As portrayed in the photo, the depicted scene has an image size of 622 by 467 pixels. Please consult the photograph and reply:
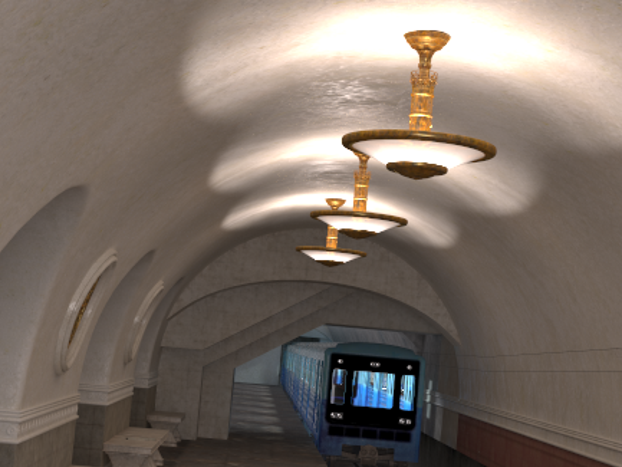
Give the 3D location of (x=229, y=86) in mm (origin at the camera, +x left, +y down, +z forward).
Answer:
(570, -1020, 8837)

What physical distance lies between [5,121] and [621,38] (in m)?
3.62

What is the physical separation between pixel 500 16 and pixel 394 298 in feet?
49.6

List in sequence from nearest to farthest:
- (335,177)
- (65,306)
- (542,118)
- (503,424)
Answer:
(542,118) < (65,306) < (335,177) < (503,424)

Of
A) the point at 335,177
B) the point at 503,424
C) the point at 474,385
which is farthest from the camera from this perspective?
the point at 474,385

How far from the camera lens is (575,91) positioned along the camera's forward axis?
28.8 feet

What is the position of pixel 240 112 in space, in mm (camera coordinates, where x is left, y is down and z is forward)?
(555, -951, 10002)

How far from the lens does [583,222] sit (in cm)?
1174

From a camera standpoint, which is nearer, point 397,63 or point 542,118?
point 397,63

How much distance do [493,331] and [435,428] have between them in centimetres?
730

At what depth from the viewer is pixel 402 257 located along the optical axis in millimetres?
22469

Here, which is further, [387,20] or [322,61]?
[322,61]

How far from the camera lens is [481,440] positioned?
20877 millimetres

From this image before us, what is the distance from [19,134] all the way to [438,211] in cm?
1042

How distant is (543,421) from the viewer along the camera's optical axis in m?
16.5

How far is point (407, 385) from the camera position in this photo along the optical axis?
2705 cm

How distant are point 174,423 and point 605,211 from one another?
1264cm

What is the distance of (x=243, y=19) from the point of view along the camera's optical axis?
283 inches

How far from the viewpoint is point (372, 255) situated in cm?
2269

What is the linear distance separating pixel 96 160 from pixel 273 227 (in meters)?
13.4

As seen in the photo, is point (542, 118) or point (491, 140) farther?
point (491, 140)

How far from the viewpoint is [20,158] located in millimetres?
6641

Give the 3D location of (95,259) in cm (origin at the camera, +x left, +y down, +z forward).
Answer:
(188, 22, 1109)
